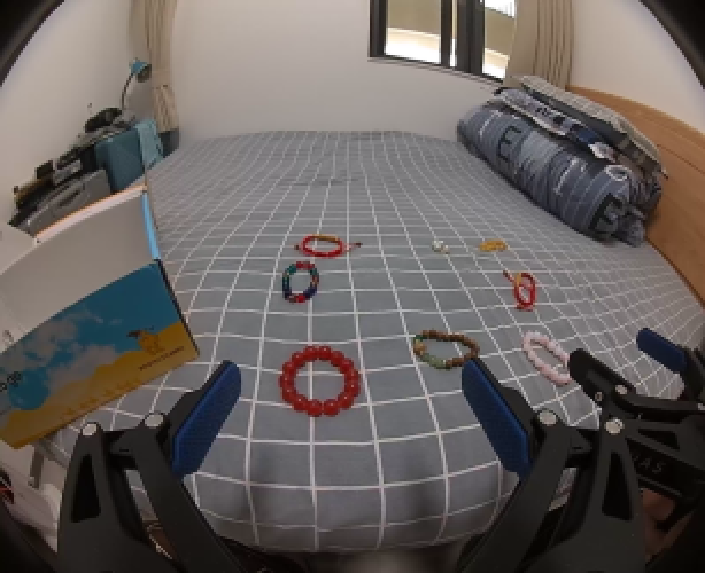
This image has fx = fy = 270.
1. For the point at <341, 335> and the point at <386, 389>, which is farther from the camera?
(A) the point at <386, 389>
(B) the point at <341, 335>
B
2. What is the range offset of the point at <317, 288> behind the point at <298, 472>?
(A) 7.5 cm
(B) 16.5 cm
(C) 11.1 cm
B
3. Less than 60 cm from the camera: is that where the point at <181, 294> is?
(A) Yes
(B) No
A
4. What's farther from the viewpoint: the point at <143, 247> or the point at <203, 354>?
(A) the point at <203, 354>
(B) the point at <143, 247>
B
